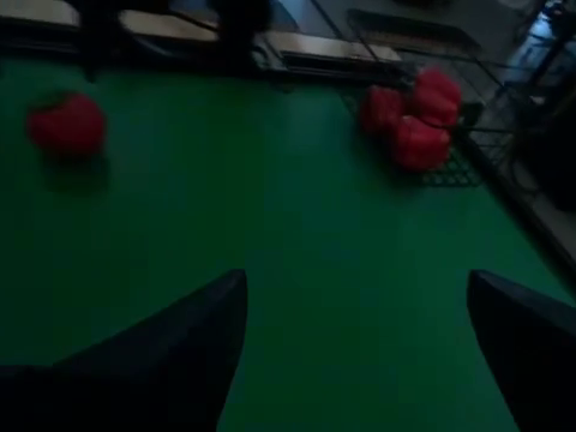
* **distant one of the spot at <369, 337>, the spot at <34, 342>:** the spot at <369, 337>
* **camera depth of the spot at <539, 53>:** 3556 mm
* **the spot at <417, 125> camera range:** 530 mm
* **est. distance the spot at <539, 53> to the spot at <451, 31>:** 864 mm
* **the spot at <451, 31> vs the spot at <112, 64> depth delta:** 3200 mm
